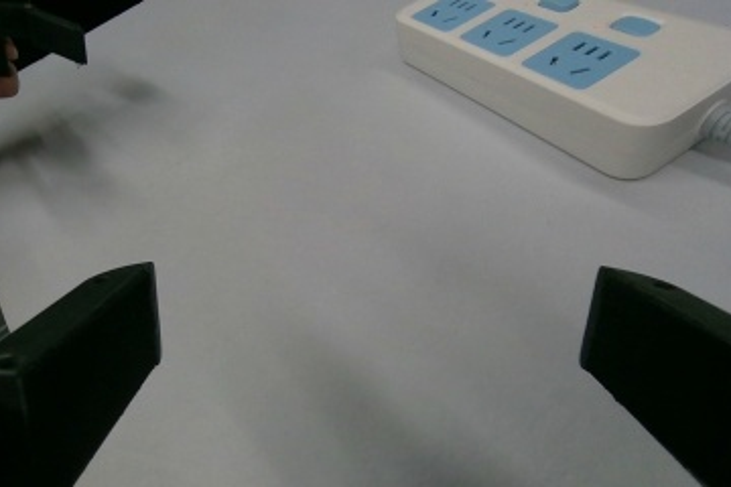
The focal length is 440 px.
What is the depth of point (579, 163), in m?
0.19
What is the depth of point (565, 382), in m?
0.14
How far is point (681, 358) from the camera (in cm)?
7.0
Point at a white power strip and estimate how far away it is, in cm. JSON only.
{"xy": [610, 74], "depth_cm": 17.9}
